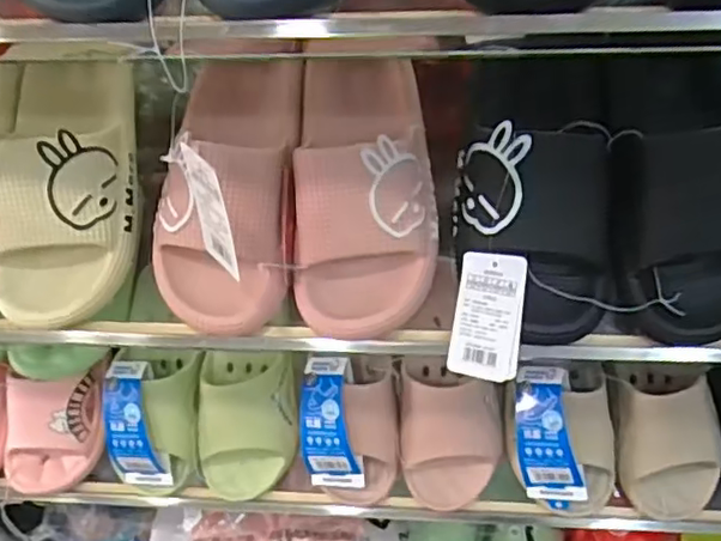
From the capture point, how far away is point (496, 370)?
0.52m

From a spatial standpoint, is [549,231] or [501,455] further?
[501,455]

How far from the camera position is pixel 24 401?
2.438ft

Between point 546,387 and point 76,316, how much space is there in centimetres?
42.7

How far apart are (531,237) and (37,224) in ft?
1.26

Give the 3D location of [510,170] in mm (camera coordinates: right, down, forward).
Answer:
(106, -70, 501)

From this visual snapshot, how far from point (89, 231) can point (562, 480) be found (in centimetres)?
48.2

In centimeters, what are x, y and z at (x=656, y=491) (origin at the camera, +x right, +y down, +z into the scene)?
(28.7, 21.4, 69.0)

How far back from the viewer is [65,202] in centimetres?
54.6

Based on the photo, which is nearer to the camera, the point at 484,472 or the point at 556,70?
the point at 556,70

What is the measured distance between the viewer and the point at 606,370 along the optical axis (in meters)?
0.72

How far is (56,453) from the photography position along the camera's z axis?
0.77 metres

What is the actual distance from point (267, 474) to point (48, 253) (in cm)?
32.3

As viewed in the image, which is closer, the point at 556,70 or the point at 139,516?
the point at 556,70

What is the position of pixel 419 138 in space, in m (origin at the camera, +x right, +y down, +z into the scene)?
(0.046, -0.103, 0.552)

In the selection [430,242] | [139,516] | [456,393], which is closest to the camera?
[430,242]

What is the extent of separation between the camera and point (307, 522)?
32.14 inches

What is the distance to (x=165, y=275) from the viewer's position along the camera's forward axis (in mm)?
563

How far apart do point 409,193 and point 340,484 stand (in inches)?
13.29

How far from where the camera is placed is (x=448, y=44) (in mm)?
561

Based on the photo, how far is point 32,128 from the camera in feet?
2.00

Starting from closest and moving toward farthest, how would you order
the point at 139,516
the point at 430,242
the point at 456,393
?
the point at 430,242, the point at 456,393, the point at 139,516

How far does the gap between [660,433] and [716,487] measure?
0.335ft
